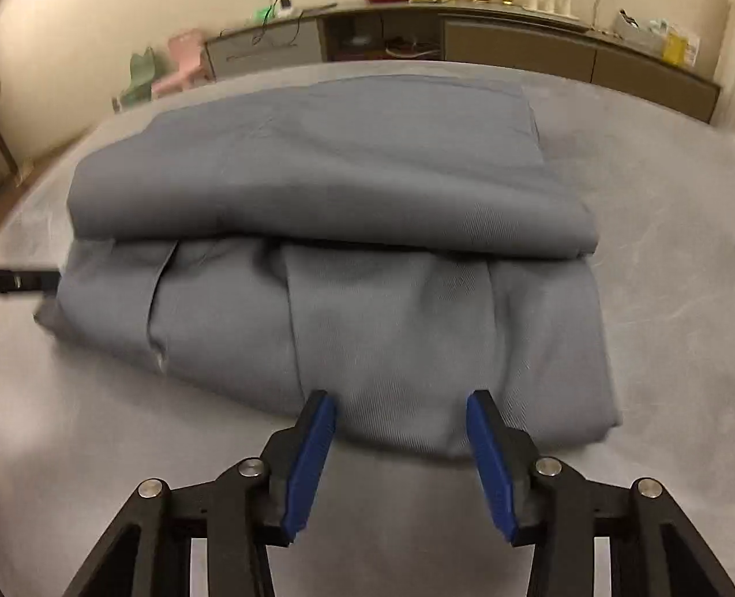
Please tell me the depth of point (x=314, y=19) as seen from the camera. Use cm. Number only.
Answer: 104.4
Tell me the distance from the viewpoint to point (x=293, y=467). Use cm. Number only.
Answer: 7.8
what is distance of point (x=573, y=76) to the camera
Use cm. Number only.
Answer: 101.4
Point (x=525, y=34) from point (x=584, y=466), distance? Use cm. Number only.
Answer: 140.6
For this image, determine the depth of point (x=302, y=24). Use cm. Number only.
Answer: 106.7
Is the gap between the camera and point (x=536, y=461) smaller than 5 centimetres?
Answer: No.
